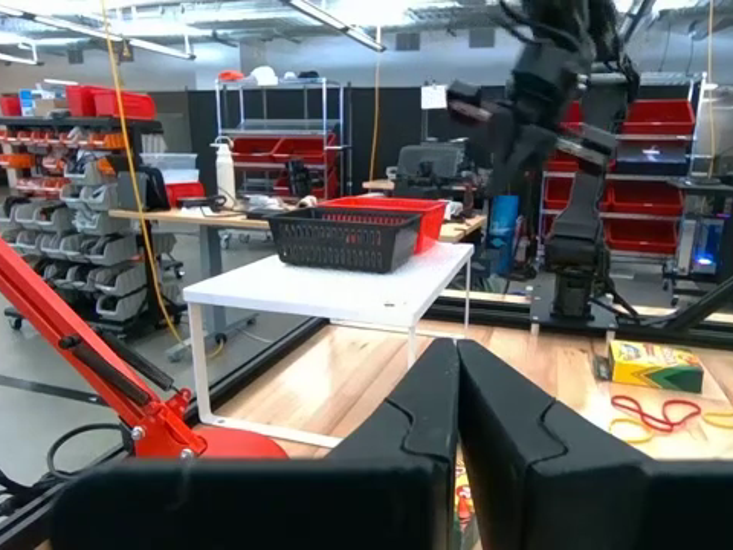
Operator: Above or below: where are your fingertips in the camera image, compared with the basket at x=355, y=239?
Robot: below
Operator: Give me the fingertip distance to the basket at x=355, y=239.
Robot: 16.1 in
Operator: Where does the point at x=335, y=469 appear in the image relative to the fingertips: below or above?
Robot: below
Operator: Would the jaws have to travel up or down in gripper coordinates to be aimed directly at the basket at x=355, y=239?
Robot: down
